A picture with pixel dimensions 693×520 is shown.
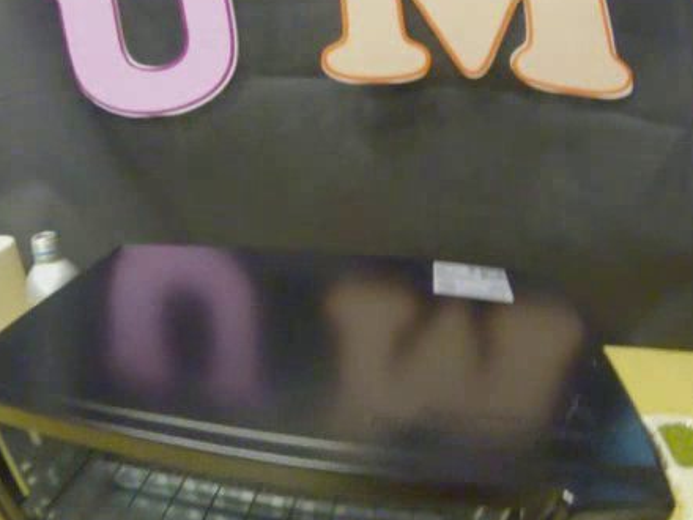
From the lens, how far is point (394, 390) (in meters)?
0.205

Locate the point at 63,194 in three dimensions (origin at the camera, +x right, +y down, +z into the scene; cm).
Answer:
(-42.7, -13.1, 71.1)

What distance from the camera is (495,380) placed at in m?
0.216

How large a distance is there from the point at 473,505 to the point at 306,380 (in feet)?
0.293

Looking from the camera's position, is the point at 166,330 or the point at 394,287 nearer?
the point at 166,330

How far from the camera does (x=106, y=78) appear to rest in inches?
24.92

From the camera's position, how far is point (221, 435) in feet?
0.549

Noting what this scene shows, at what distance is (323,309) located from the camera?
0.273 metres

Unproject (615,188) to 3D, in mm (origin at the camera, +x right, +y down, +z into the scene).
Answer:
(336, -112, 575)

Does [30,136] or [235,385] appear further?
[30,136]

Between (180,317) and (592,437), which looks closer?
(592,437)

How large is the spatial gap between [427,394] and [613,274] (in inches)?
20.53

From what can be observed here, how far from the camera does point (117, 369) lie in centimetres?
20.3

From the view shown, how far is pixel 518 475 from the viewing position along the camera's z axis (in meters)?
0.159

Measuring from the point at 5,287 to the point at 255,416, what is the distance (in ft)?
1.588

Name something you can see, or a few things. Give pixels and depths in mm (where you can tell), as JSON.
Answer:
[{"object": "small bottle", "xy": [48, 265], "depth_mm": 464}, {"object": "wire rack", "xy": [213, 517]}, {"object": "black toaster oven", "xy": [307, 366], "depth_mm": 218}]

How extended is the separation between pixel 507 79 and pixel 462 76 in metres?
0.054

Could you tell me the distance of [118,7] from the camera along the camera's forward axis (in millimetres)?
587
